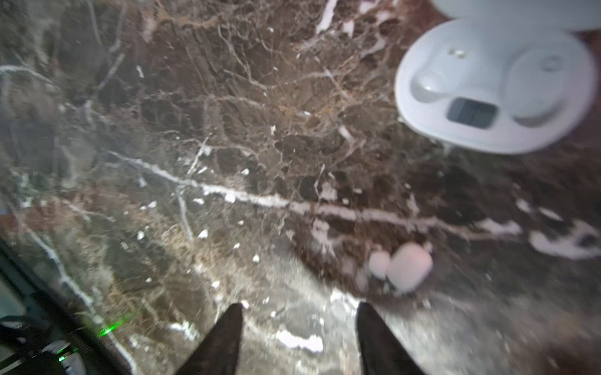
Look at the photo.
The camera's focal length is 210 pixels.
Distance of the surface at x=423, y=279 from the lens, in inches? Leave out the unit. 4.1
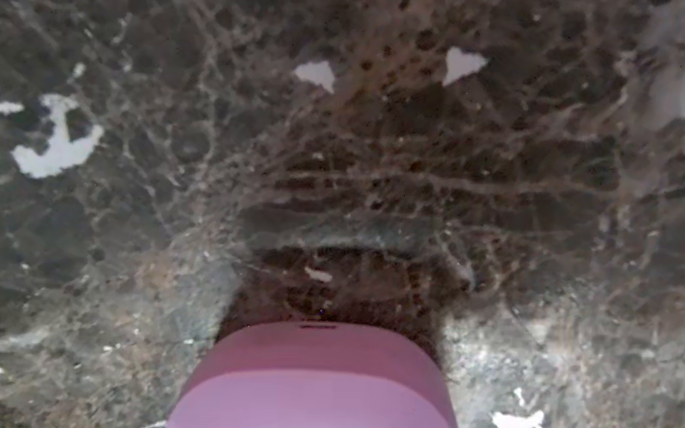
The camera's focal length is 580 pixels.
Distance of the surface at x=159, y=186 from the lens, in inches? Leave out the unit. 4.9
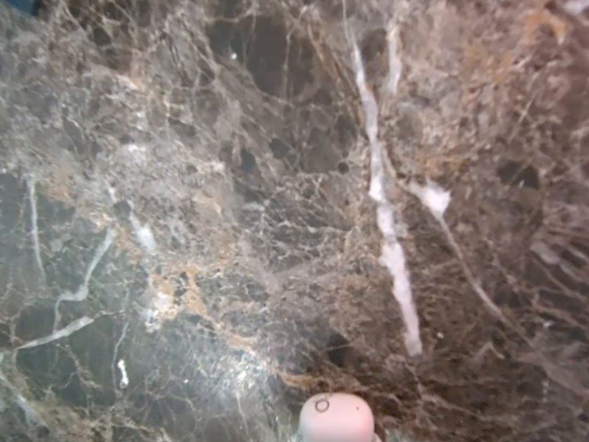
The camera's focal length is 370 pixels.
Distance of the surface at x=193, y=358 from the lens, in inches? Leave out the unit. 5.0
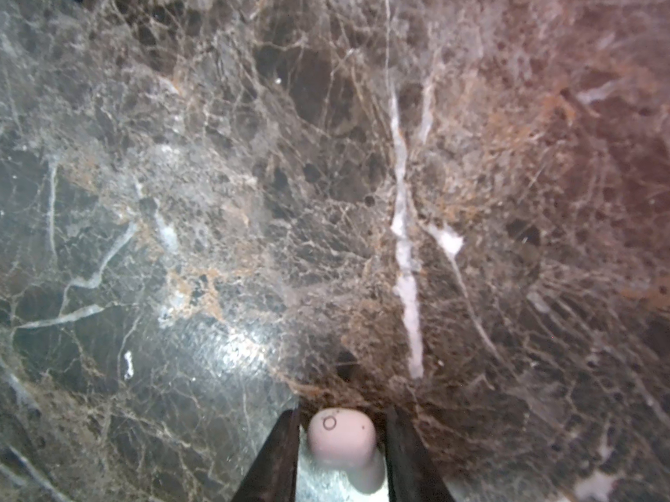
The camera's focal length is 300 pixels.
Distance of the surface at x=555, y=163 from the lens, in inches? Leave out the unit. 3.4
